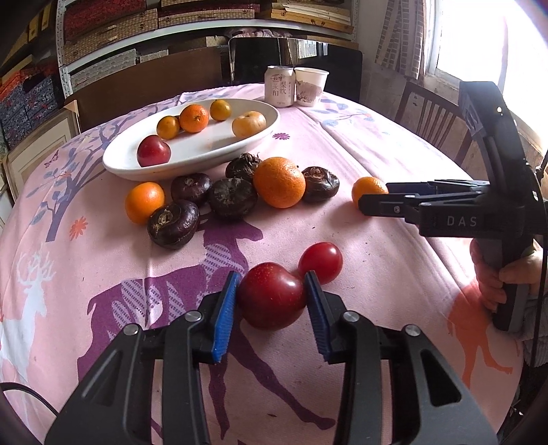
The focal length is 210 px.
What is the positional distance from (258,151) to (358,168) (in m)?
0.130

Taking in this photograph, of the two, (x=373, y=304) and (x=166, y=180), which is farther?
(x=166, y=180)

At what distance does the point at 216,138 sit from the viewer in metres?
0.267

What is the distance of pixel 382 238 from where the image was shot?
172mm

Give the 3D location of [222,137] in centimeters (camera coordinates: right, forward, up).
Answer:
(-6.7, 26.8, 12.1)

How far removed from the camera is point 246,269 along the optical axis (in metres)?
0.151

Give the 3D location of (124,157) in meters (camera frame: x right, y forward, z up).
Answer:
(-0.208, 0.235, 0.096)

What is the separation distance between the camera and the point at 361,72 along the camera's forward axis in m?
1.128

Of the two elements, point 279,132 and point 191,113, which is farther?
point 279,132

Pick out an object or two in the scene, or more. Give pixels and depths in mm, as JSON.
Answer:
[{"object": "dark red plum", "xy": [272, 296], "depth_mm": 100}, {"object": "smaller red plum", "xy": [321, 262], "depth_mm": 131}, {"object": "wooden chair", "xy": [432, 116], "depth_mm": 579}, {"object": "drink can", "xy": [280, 86], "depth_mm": 358}, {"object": "white oval dish", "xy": [192, 164], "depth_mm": 177}, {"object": "paper cup", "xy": [310, 86], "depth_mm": 361}]

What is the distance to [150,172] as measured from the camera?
0.548 feet

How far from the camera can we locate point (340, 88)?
117.4 centimetres

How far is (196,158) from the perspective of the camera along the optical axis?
0.564 ft

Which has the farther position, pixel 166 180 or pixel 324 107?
pixel 324 107

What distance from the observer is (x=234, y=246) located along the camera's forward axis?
163 mm

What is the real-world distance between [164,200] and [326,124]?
0.947 ft

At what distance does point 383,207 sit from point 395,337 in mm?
108

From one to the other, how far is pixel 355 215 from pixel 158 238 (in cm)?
17.5
